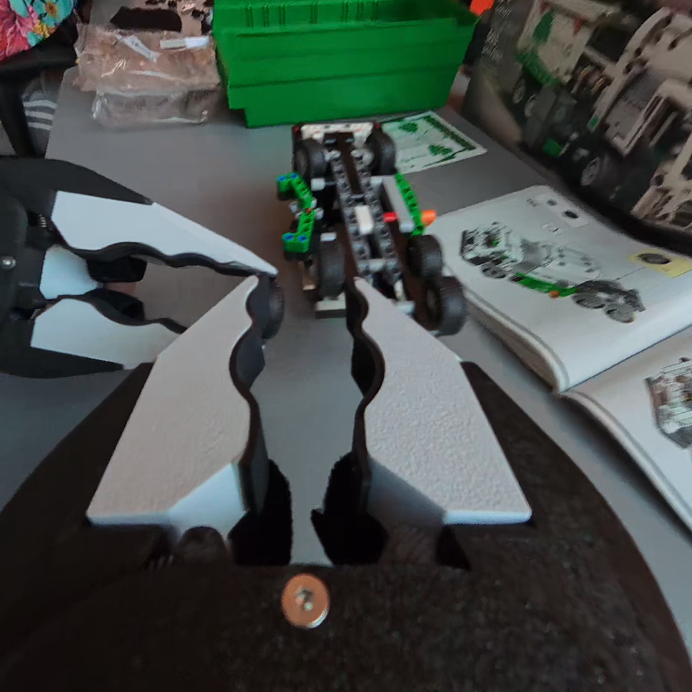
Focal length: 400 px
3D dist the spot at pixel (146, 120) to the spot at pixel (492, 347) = 18.4 in
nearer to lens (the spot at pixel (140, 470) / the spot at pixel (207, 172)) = the spot at pixel (140, 470)
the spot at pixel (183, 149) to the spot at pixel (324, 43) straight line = 7.6 in
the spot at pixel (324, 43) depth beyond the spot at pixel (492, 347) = 4.4 in
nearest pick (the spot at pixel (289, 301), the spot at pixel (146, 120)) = the spot at pixel (289, 301)
